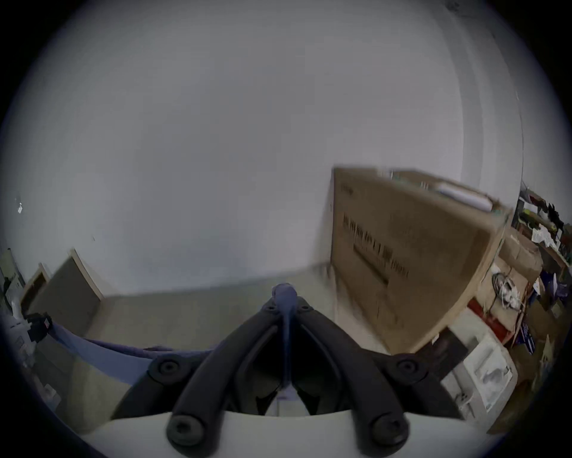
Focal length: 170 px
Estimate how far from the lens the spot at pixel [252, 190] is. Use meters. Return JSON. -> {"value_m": 0.609}
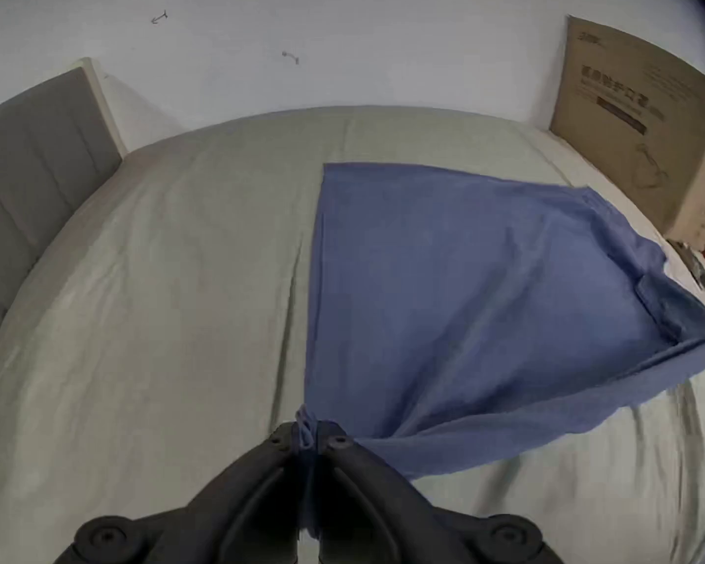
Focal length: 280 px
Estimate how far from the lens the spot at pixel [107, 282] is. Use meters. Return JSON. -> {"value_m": 0.260}
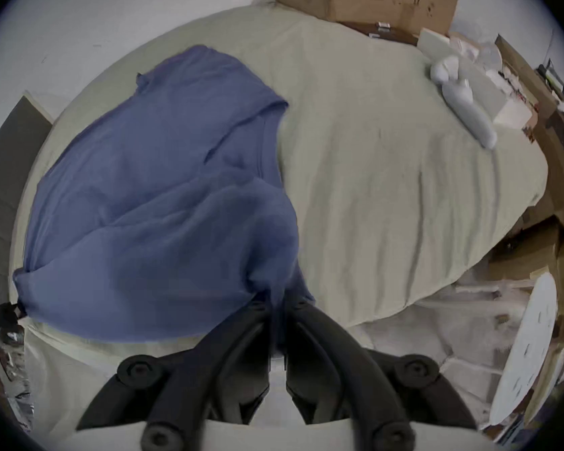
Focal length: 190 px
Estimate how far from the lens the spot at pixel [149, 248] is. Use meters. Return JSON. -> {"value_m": 0.131}
